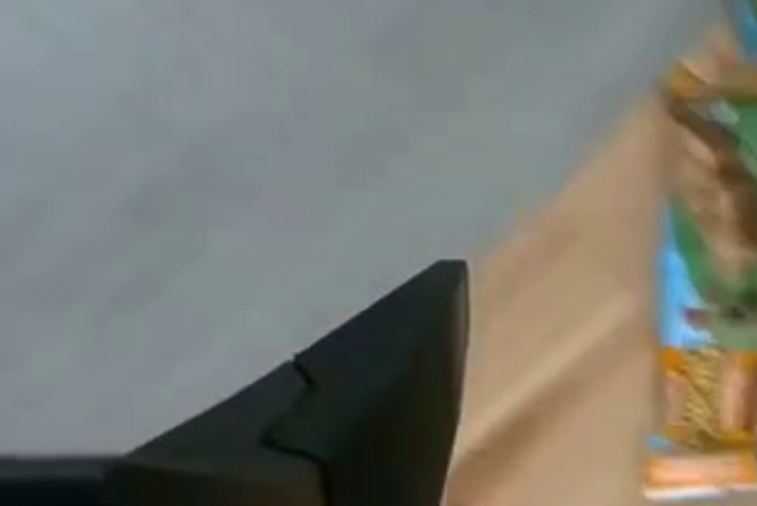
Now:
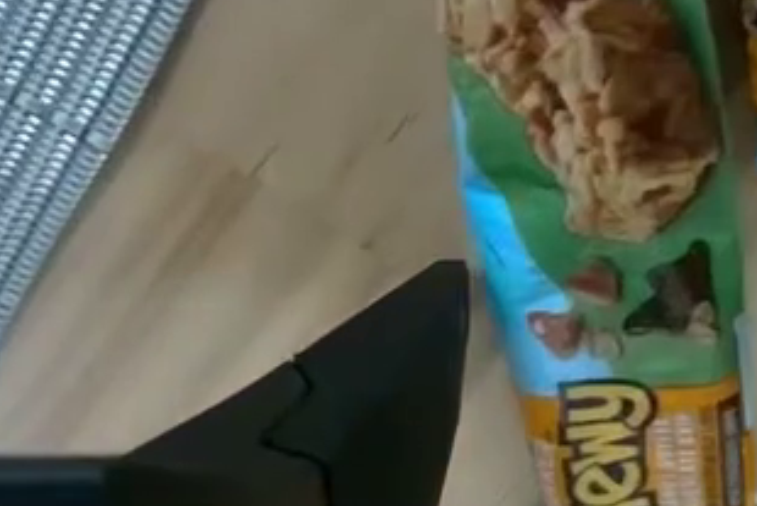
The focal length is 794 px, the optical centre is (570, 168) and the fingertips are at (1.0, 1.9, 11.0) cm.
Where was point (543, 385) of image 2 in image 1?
[675, 341]
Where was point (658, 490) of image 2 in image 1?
[721, 409]
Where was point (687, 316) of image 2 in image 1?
[746, 316]
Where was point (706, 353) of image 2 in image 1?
[751, 336]
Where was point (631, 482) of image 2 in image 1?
[710, 402]
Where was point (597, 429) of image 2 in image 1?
[699, 368]
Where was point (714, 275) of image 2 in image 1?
out of view
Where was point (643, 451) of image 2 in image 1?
[718, 385]
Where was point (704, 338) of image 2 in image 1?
[752, 328]
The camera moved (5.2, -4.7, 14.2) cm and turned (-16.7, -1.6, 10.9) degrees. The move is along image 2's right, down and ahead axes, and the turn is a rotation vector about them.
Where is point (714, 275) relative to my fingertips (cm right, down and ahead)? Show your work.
In image 1: out of view, so can't triangulate
Depth by eye ~ 9.5 cm
Right of the camera = (x - centre x) * depth / focal length = (714 - 570) * 9.5 / 794 = 1.7 cm
Down from the camera = (y - centre y) * depth / focal length = (275 - 168) * 9.5 / 794 = 1.3 cm
Offset = (right, down, depth) - fingertips = (1.7, 1.3, 9.5) - (1.0, 1.9, 11.0) = (0.7, -0.6, -1.5) cm
Between the fingers? maybe
